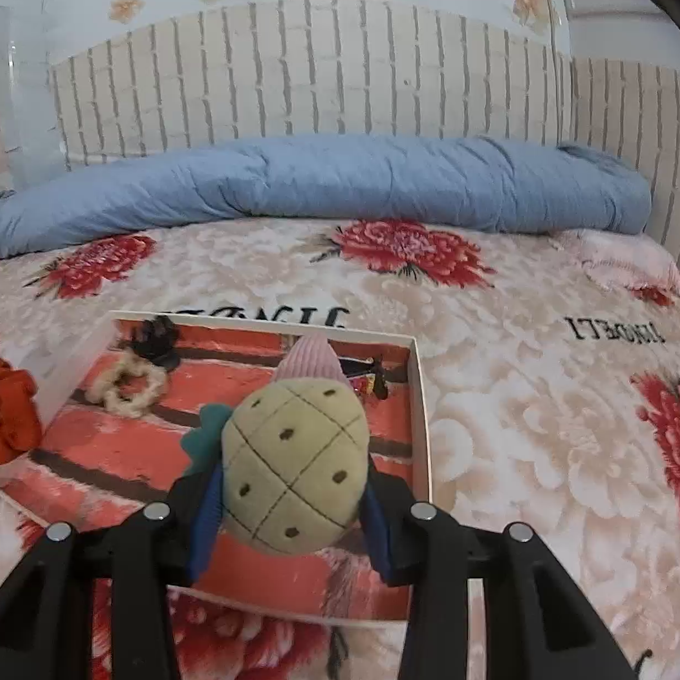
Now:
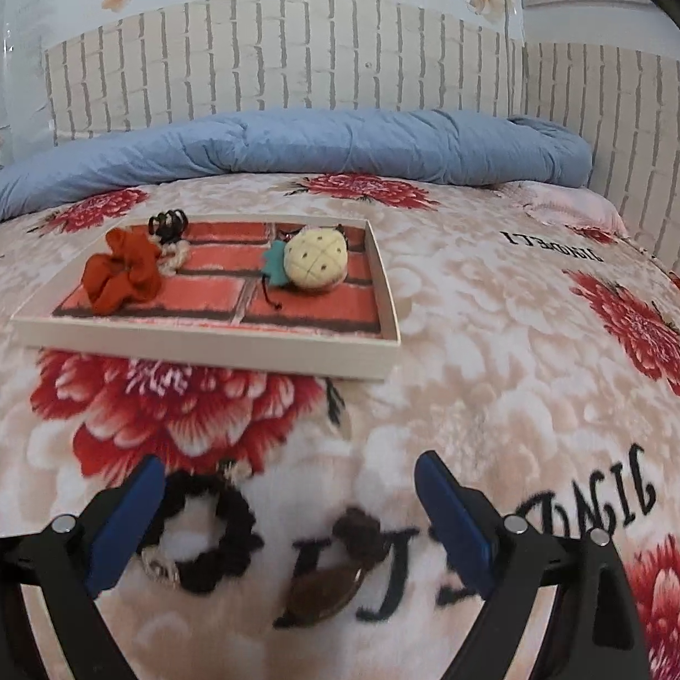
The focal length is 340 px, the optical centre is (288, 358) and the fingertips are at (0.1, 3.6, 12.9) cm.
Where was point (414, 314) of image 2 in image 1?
[456, 513]
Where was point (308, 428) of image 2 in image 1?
out of view
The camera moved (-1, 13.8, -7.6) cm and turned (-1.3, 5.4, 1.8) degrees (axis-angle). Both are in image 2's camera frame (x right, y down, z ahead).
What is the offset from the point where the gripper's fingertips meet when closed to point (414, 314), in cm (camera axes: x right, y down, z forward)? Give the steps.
In image 1: (456, 513)
Lens distortion: too large to triangulate
Depth by eye ≈ 28.4 cm
Right of the camera ≈ 11.1 cm
Down from the camera ≈ -3.8 cm
Offset = (right, down, depth) - fingertips = (11.1, -3.8, 28.4) - (0.1, 3.6, 12.9) = (11.0, -7.4, 15.5) cm
Between the fingers? no
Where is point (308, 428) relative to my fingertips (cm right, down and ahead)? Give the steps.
In image 1: out of view, so can't triangulate
Depth by eye ≈ 20.5 cm
Right of the camera = (x - centre x) * depth / focal length = (308 - 288) * 20.5 / 340 = 1.2 cm
Down from the camera = (y - centre y) * depth / focal length = (428 - 358) * 20.5 / 340 = 4.2 cm
Offset = (right, down, depth) - fingertips = (1.2, 4.2, 20.5) - (0.1, 3.6, 12.9) = (1.1, 0.6, 7.6) cm
Between the fingers? no
